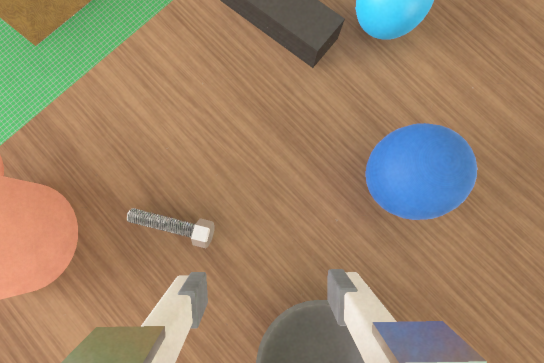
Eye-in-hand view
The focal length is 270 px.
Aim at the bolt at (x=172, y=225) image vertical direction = up
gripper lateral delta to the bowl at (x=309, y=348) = right 3.3 cm
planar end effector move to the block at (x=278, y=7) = right 1.0 cm, up 18.6 cm
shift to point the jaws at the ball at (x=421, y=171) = right 9.1 cm, up 5.7 cm
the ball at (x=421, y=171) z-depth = 15.8 cm
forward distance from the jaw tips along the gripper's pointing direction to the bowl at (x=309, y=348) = 5.6 cm
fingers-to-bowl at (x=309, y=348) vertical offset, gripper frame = down 7.8 cm
